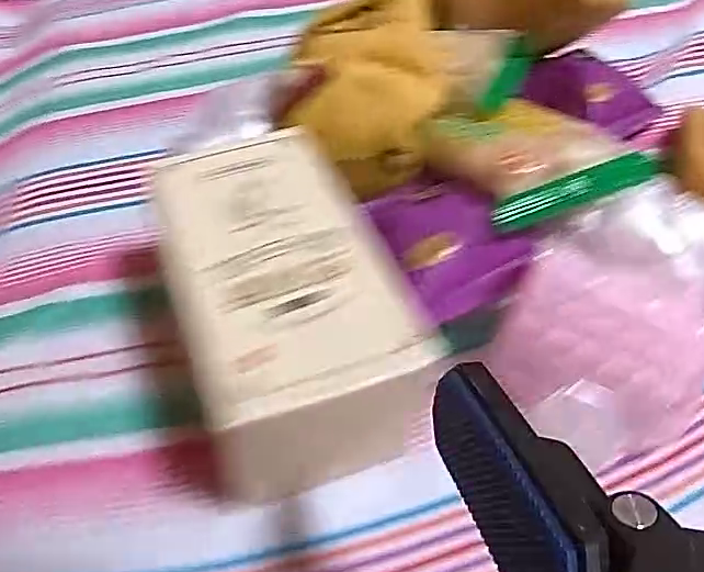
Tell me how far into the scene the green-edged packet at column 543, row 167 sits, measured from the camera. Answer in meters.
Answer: approx. 0.207 m
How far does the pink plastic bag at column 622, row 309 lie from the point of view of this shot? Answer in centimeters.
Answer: approx. 17.9 cm
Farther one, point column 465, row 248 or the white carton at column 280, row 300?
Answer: point column 465, row 248
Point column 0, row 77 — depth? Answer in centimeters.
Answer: approx. 32.4 cm
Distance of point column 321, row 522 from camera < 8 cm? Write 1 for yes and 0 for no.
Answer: 0
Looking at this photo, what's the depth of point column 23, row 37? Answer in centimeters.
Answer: approx. 34.8 cm
